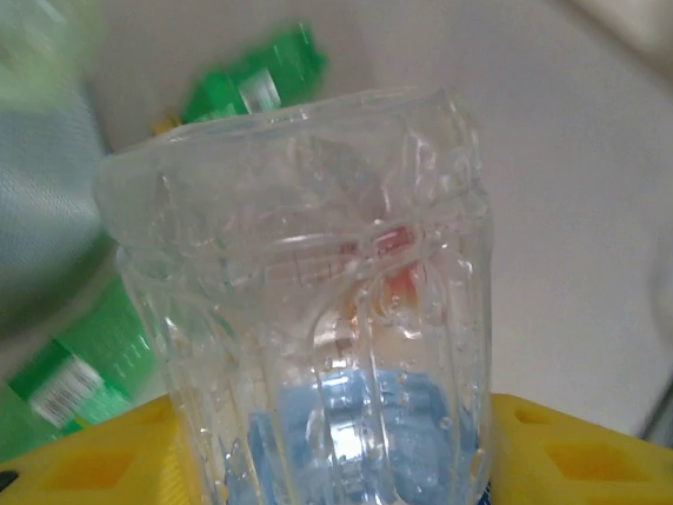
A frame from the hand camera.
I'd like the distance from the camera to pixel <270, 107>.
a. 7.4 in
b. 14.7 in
b

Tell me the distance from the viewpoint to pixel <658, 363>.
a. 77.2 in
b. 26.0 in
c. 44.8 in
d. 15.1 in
d

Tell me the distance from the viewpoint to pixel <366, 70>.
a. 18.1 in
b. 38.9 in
a

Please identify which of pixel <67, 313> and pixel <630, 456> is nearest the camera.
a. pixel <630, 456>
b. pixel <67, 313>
a

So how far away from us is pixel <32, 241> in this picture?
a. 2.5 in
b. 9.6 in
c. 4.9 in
b

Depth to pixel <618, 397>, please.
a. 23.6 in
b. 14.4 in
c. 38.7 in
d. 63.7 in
b

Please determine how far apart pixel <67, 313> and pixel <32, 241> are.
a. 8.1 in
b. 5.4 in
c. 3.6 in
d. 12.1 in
c

